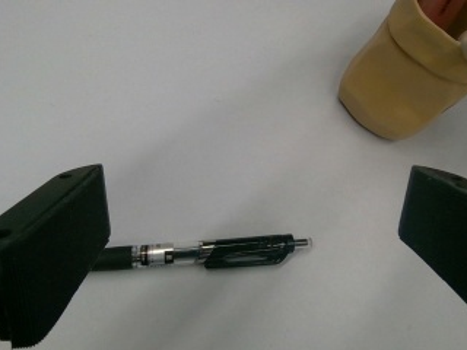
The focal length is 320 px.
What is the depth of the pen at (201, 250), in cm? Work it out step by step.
Real size ≈ 1.2 cm
Edges: (201, 241), (202, 265)
Apparent size = sqrt((202 - 201)^2 + (265 - 241)^2) = 24 px
Distance from the camera = focal length * real size / apparent size = 320 * 1.2 / 24 = 16.0 cm
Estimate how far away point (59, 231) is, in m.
0.070
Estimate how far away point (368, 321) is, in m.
0.173
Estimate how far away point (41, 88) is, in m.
0.199
